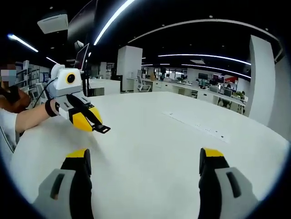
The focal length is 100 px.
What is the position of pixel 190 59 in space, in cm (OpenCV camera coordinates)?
(260.2, -282.9, 450.5)

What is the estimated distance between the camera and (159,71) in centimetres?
515.7

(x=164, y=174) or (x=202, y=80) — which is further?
(x=202, y=80)

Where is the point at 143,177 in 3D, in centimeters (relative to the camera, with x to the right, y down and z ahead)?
(-0.3, 10.7, 12.4)

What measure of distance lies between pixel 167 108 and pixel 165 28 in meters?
3.40

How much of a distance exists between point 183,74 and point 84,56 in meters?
5.18

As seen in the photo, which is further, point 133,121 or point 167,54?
point 167,54

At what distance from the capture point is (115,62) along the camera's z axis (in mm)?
5013

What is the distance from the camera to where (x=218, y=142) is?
0.21 metres

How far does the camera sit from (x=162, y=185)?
0.362 ft

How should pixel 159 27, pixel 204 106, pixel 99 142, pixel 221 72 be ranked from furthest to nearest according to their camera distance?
pixel 221 72, pixel 159 27, pixel 204 106, pixel 99 142

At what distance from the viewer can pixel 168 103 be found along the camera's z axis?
0.56m

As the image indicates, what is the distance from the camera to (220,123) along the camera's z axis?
32.1cm

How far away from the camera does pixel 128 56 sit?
4.24 m

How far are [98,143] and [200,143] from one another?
25.2 centimetres

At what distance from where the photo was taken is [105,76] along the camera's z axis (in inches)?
201.47

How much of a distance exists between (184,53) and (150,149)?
5.31 metres
